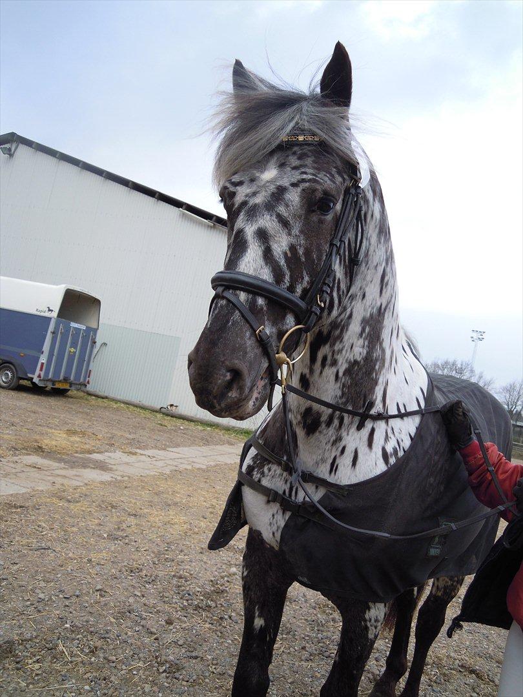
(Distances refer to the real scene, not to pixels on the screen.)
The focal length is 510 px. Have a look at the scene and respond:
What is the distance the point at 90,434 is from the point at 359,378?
8379 millimetres

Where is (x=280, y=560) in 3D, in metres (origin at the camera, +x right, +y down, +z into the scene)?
(0.07, 0.83, 1.97)

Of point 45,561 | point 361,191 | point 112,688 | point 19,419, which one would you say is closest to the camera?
point 361,191

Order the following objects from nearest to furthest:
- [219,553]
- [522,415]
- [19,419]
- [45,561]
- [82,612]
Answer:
[82,612], [45,561], [219,553], [19,419], [522,415]

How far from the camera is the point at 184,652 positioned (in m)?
2.97

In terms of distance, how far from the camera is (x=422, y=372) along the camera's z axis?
2.43 meters

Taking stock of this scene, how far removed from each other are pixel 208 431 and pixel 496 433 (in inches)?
438

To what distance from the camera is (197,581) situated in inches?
155

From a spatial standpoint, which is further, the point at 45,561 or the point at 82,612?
the point at 45,561

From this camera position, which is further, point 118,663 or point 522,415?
point 522,415

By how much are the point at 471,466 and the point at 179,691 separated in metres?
1.92

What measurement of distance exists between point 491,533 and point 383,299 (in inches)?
63.1

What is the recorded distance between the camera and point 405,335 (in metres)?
2.63

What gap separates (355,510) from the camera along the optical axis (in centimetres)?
184

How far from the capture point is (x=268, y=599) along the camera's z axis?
2061 mm

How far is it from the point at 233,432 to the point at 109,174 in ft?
31.6

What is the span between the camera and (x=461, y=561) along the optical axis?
2.33 m

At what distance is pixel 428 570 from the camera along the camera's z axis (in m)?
1.96

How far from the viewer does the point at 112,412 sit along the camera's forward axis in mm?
13594

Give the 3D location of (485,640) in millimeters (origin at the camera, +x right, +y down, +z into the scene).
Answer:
(1809, 2355, 4078)

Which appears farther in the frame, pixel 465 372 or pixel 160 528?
pixel 465 372

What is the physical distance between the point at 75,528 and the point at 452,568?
337cm

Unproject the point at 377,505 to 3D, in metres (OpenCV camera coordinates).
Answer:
(0.42, 0.57, 1.85)
